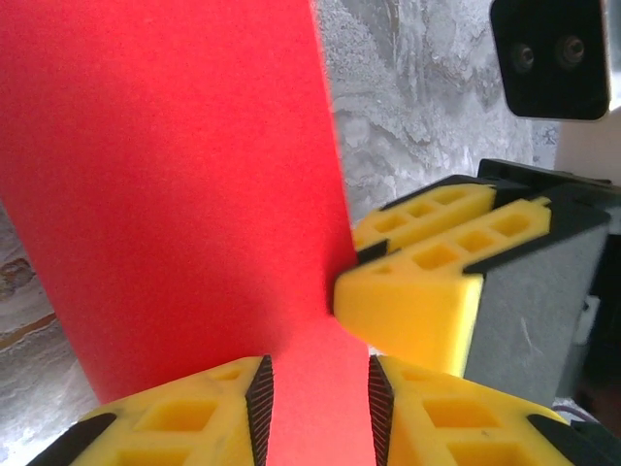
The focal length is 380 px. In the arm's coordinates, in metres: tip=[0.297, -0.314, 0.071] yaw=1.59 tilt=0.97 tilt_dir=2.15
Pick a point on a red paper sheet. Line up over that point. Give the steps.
Red paper sheet: at (171, 189)
Spot straight below the gripper: (271, 362)
Offset right in the image ≈ -0.029 m
Offset up in the image ≈ 0.045 m
Image right, in the arm's axes = (cos(yaw), sin(yaw)) = (cos(1.59), sin(1.59)) = (-0.019, 1.000)
Image up, in the arm's axes = (-sin(yaw), cos(yaw)) = (-1.000, -0.019)
Move = offset right × image right + offset up × image up = -0.029 × (-0.019, 1.000) + 0.045 × (-1.000, -0.019) = (-0.044, -0.030) m
New position = tip + move = (0.297, -0.314) + (-0.044, -0.030) = (0.253, -0.344) m
Length of the move = √((-0.044)² + (-0.030)²) = 0.053 m
Lined up to begin with (within 0.02 m)? 0.053 ≥ 0.02, so no
